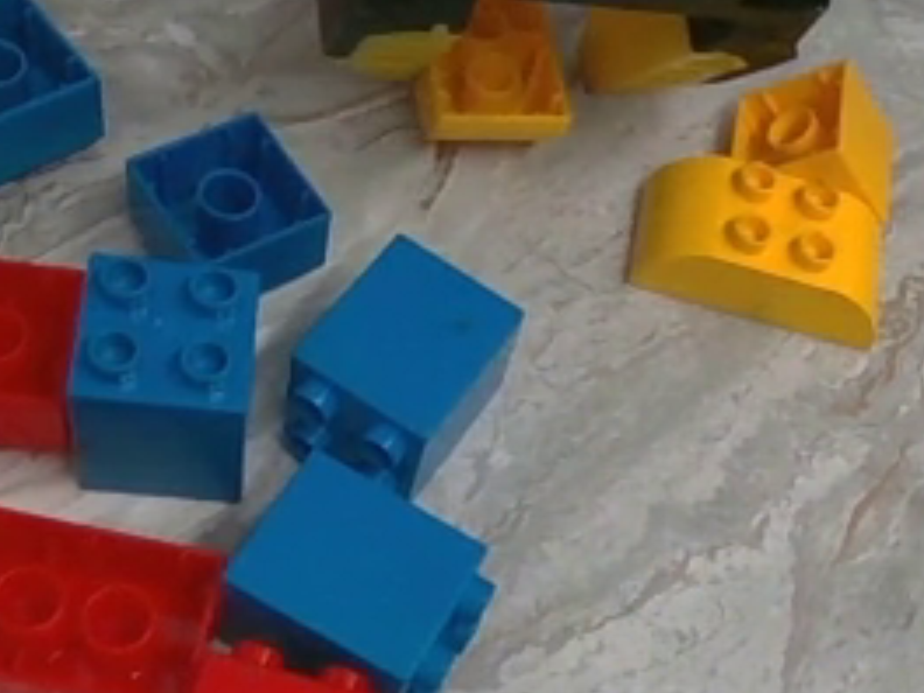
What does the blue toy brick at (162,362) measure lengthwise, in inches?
~1.8 inches
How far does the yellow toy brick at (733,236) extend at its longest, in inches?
~2.4 inches
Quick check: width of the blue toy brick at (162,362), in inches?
~1.2 inches
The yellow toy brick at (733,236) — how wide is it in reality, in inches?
~1.5 inches
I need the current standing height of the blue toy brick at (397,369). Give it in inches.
~1.3 inches
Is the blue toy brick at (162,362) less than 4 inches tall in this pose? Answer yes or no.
Yes
